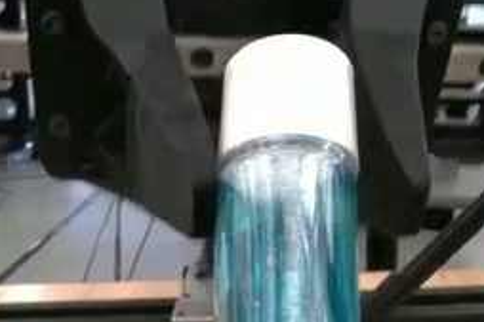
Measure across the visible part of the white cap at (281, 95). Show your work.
Real size ≈ 2.1 cm
Endpoints: (224, 95), (354, 97)
Size in pixels = √((354 − 224)² + (97 − 95)²) = 130 px
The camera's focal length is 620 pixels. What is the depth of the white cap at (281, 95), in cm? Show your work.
Distance from the camera = focal length × real size ÷ size in pixels = 620 × 2.1 ÷ 130 = 10.0 cm
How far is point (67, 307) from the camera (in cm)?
75.0
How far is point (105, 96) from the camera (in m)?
0.15
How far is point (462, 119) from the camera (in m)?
0.19
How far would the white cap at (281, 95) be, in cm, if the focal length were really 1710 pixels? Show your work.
Distance from the camera = focal length × real size ÷ size in pixels = 1710 × 2.1 ÷ 130 = 27.6 cm
